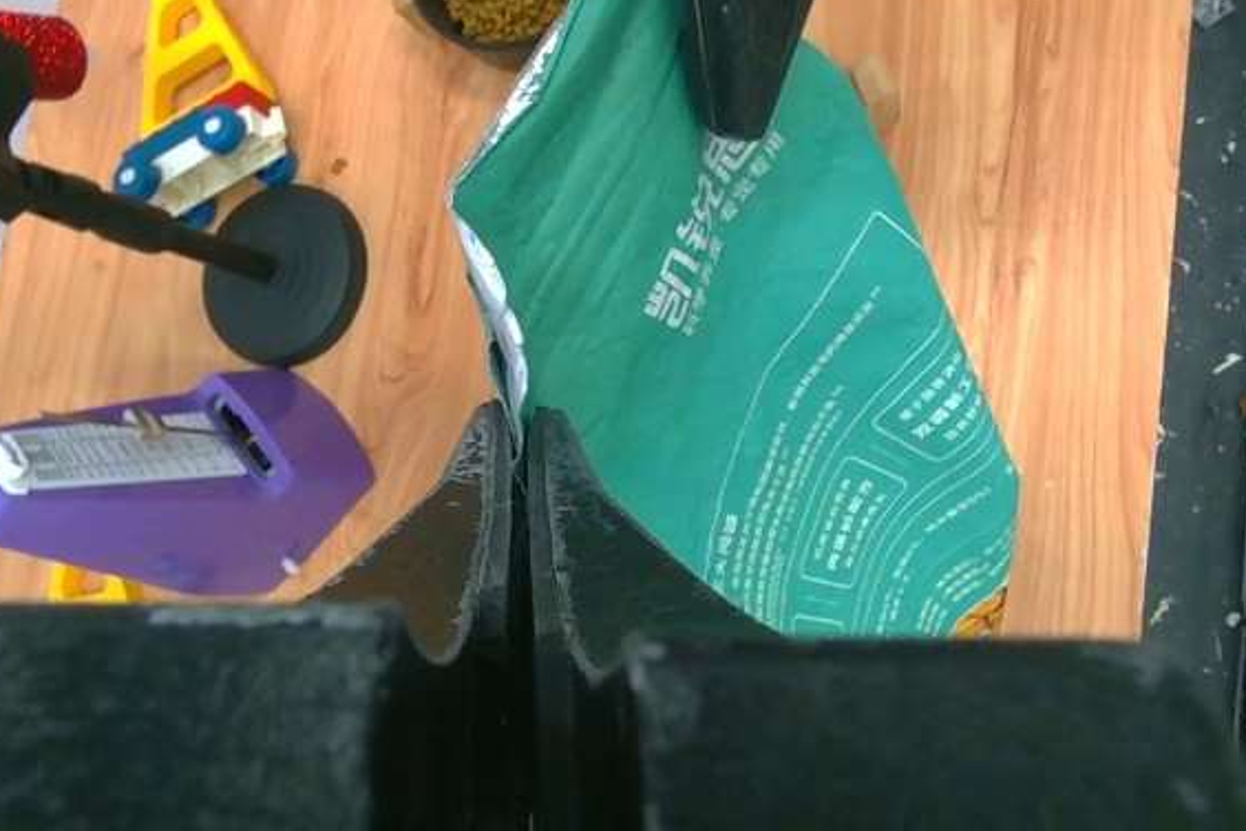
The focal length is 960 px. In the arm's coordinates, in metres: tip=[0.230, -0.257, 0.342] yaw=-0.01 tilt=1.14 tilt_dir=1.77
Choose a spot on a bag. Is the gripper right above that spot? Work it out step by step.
Bag: pixel (699, 272)
Where the gripper would land: (815, 483)
Gap right in the image ≈ 0.023 m (as if seen from straight overhead; perspective puts the point's pixel left of the landing spot)
Gap up in the image ≈ 0.027 m
Image right, in the arm's axes = (cos(yaw), sin(yaw)) = (cos(-0.01), sin(-0.01)) = (1.000, -0.010)
Image up, in the arm's axes = (-sin(yaw), cos(yaw)) = (0.010, 1.000)
Move = gap right × image right + gap up × image up = 0.023 × (1.000, -0.010) + 0.027 × (0.010, 1.000) = (0.023, 0.027) m
Target = tip + move = (0.230, -0.257) + (0.023, 0.027) = (0.253, -0.230) m
Length of the move = √(0.023² + 0.027²) = 0.035 m
Lined up (within 0.02 m)? 0.035 ≥ 0.02, so no
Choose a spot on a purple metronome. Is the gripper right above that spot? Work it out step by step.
Purple metronome: pixel (186, 489)
Where the gripper would land: (815, 483)
Gap right in the image ≈ -0.264 m
Gap up in the image ≈ -0.006 m
Image right, in the arm's axes = (cos(yaw), sin(yaw)) = (cos(-0.01), sin(-0.01)) = (1.000, -0.010)
Image up, in the arm's axes = (-sin(yaw), cos(yaw)) = (0.010, 1.000)
Move = gap right × image right + gap up × image up = -0.264 × (1.000, -0.010) + (-0.006) × (0.010, 1.000) = (-0.264, -0.003) m
Target = tip + move = (0.230, -0.257) + (-0.264, -0.003) = (-0.034, -0.260) m
Length of the move = √((-0.264)² + (-0.003)²) = 0.264 m
Lined up (within 0.02 m)? 0.264 ≥ 0.02, so no
